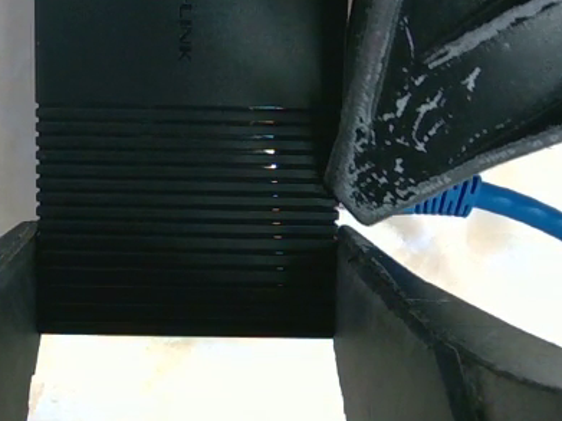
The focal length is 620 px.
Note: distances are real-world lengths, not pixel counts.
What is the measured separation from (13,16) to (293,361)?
0.127 meters

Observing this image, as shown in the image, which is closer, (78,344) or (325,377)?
(78,344)

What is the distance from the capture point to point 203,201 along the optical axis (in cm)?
13.2

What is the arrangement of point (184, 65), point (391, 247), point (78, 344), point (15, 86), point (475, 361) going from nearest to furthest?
point (475, 361)
point (184, 65)
point (15, 86)
point (78, 344)
point (391, 247)

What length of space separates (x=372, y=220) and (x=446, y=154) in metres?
0.020

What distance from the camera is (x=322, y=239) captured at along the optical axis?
138mm

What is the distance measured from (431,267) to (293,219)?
7.9 cm

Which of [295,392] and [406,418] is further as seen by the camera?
[295,392]

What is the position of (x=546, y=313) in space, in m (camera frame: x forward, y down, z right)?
(0.217, 0.033, 0.084)

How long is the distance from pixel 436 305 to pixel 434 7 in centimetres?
4.7

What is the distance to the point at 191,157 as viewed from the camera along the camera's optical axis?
13.0 cm

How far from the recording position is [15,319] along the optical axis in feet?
0.375

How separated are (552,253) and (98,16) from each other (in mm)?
160

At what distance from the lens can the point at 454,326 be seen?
94 millimetres

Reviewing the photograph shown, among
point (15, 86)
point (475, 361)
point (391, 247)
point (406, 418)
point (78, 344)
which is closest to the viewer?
point (475, 361)

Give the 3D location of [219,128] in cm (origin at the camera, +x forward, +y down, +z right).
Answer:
(13.1, -1.7, -1.3)

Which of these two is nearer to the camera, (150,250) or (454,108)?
(454,108)

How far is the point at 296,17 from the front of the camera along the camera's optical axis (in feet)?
0.427

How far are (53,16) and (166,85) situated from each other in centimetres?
2.8

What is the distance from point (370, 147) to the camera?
11.8 centimetres

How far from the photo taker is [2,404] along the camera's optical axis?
10.8cm

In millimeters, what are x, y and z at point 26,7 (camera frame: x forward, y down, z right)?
(144, -50, -63)

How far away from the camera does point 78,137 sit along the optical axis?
0.126 metres
